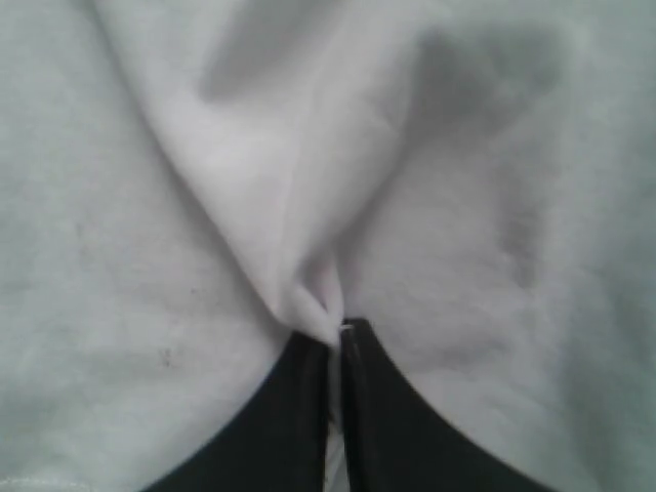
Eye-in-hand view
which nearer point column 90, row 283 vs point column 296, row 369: point column 296, row 369
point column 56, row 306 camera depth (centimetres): 13
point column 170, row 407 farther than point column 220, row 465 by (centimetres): 7
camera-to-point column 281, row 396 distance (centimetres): 8
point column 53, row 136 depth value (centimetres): 13
